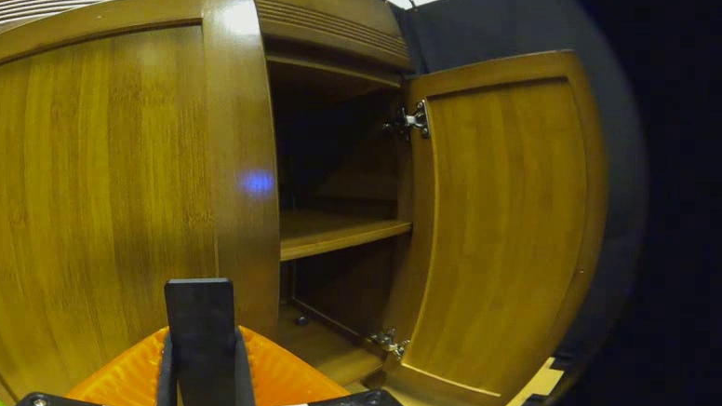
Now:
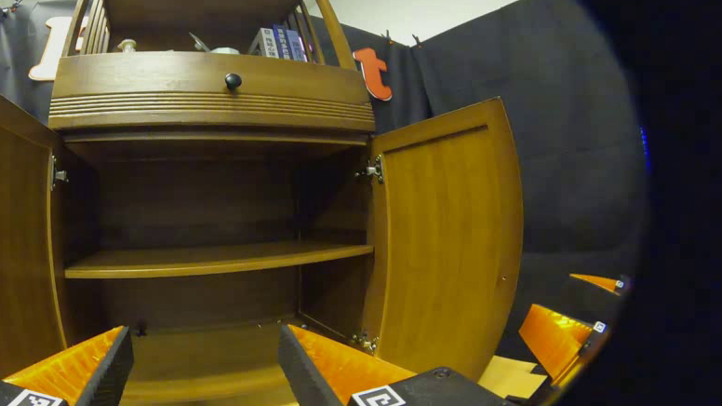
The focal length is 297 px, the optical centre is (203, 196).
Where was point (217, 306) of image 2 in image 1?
hidden
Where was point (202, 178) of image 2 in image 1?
hidden
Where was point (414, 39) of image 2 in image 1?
[410, 2]
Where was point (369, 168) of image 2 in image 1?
[407, 117]
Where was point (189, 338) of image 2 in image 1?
hidden
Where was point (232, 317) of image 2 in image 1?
hidden
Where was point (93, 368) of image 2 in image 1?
on the gripper
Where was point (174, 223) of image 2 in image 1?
hidden
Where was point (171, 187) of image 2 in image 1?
hidden
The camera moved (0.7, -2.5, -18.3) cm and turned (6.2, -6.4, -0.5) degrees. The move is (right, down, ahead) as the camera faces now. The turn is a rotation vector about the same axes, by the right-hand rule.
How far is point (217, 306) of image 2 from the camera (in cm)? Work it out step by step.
Match in image 1: hidden, so can't triangulate
Depth by eye ≈ 81.3 cm
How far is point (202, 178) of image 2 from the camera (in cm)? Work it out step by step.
Match in image 1: hidden, so can't triangulate
Depth by eye ≈ 80.9 cm
